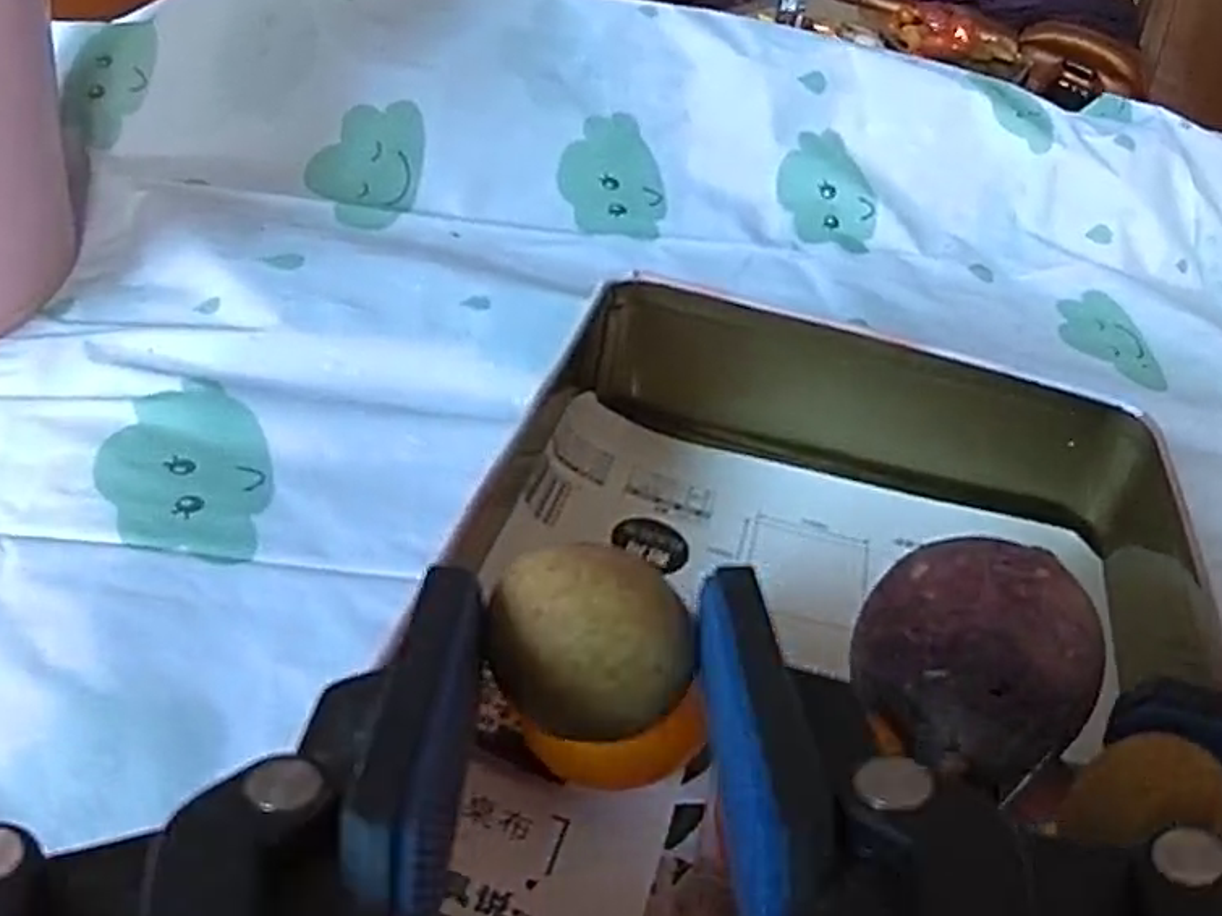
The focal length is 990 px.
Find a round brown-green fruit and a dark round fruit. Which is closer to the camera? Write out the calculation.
Round brown-green fruit: at (585, 640), depth ≈ 11.3 cm
Dark round fruit: at (981, 640), depth ≈ 15.9 cm
Compare the depths: 11.3 < 15.9
Closer: round brown-green fruit
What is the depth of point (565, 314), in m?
0.303
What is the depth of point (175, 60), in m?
0.359
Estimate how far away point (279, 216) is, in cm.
33.2
